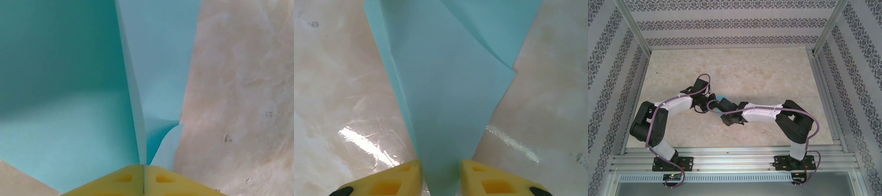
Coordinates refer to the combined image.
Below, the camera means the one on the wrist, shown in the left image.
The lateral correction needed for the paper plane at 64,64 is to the left.
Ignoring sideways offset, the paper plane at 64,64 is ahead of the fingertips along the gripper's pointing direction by 27 millimeters.
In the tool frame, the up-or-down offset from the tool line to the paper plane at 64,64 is 32 millimeters up.
